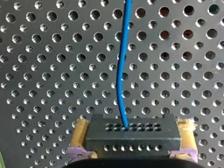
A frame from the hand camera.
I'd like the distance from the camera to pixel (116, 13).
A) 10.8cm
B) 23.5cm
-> B)
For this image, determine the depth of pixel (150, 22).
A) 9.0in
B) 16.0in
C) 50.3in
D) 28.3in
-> A)
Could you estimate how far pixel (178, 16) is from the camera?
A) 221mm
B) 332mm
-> A)
